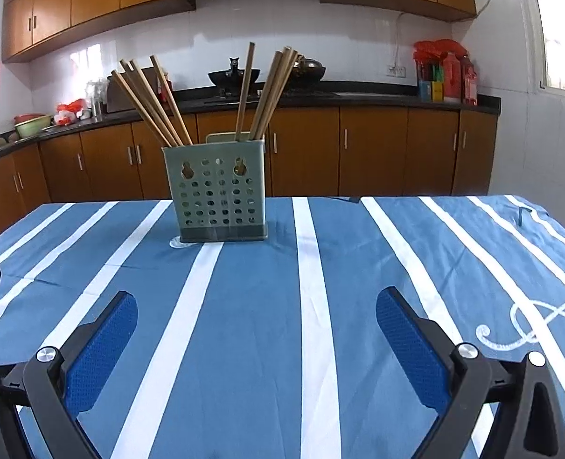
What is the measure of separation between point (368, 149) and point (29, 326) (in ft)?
5.226

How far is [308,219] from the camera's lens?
46.2cm

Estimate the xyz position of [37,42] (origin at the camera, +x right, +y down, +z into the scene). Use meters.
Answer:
(-1.716, -1.305, 1.129)

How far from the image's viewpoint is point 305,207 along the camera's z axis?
0.503m

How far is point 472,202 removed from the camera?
20.46 inches

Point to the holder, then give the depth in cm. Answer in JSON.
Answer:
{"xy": [220, 190], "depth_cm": 36.8}

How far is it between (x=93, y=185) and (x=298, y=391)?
70.22 inches

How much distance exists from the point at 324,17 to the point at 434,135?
43.59 inches

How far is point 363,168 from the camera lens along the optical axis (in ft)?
5.092

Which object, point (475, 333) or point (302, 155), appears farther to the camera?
point (302, 155)

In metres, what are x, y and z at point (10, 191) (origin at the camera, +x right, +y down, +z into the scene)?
(-1.559, -0.189, 1.091)

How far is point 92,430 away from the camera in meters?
0.143

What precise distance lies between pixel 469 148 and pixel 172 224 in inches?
71.56

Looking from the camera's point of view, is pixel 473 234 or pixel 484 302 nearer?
pixel 484 302

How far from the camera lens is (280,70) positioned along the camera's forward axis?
27.2cm

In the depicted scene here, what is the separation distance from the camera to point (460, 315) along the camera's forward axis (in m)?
0.253

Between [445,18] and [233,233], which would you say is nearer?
[233,233]

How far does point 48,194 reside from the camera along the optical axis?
147.8 cm
